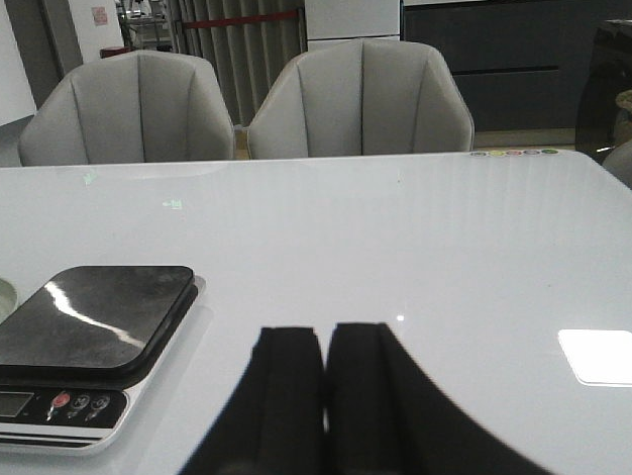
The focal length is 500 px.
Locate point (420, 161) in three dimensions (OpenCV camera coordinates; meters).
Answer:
(0.175, -0.127, 0.830)

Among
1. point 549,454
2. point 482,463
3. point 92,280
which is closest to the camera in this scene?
point 482,463

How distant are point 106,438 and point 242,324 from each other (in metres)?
0.158

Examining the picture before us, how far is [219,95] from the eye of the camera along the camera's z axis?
112.6 cm

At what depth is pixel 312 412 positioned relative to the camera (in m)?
0.088

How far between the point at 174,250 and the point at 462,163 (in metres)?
0.478

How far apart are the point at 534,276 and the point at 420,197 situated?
230 mm

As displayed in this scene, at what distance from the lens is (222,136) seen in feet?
3.561

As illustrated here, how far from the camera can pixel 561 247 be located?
54.4cm

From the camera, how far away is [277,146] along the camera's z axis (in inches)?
43.73

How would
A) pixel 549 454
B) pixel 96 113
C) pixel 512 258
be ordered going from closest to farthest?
pixel 549 454
pixel 512 258
pixel 96 113

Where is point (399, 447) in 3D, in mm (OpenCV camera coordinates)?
(14, 34, 83)

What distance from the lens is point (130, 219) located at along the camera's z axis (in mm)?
689

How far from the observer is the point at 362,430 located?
87 mm

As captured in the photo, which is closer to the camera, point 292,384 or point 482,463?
point 482,463

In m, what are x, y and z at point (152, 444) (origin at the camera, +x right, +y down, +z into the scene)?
(-0.109, 0.138, 0.337)

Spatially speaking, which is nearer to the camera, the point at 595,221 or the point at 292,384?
the point at 292,384

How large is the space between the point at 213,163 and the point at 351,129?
0.394 meters

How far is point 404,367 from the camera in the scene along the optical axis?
99 mm

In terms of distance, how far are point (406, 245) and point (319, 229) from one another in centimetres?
11.4

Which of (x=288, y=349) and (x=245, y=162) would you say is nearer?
(x=288, y=349)

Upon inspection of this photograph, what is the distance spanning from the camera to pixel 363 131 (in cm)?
115.8

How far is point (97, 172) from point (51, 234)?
10.27 inches
